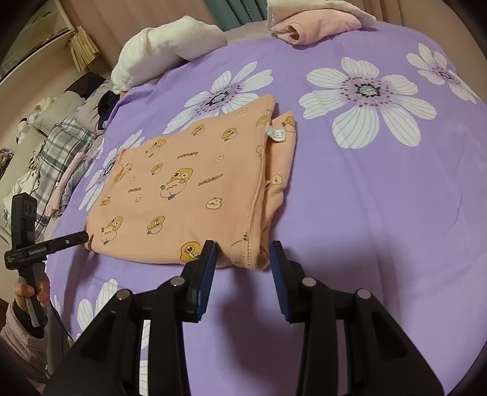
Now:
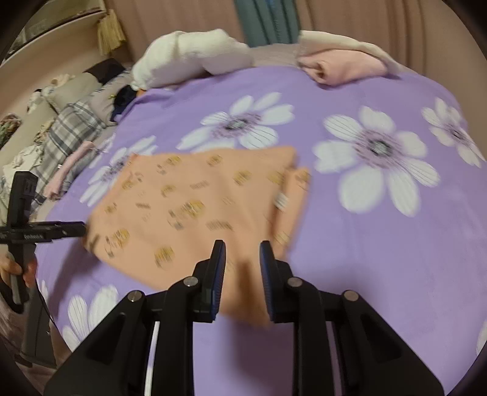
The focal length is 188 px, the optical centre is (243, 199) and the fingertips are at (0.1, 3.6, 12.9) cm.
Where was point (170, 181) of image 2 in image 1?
[158, 160]
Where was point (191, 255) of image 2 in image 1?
[184, 216]
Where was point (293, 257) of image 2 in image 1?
[290, 198]
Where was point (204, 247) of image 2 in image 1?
[196, 204]
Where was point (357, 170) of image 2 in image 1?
[348, 111]
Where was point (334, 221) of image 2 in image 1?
[330, 161]
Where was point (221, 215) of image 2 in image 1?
[210, 173]
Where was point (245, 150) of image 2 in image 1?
[227, 113]
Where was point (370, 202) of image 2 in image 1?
[367, 137]
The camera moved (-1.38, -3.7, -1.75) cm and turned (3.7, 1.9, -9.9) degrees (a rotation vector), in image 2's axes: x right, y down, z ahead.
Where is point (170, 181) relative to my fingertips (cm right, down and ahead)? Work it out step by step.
Same point in image 1: (158, 160)
Lens distortion: too large to triangulate
Depth by eye: about 29.1 cm
Right of the camera: about -12.1 cm
Down from the camera: about -3.0 cm
Offset = (right, down, depth) - fingertips = (-12.1, -3.0, 29.1) - (0.1, 3.6, 12.9) = (-12.2, -6.6, 16.2) cm
Between the fingers? no
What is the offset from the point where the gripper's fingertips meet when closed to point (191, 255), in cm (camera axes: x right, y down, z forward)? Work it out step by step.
Same point in image 1: (184, 216)
Lens distortion: too large to triangulate
Depth by eye: about 19.0 cm
Right of the camera: about -5.6 cm
Down from the camera: about 6.0 cm
Offset = (right, down, depth) - fingertips = (-5.6, 6.0, 19.0) - (0.1, 3.6, 12.9) = (-5.7, 2.4, 6.1) cm
Between the fingers? no
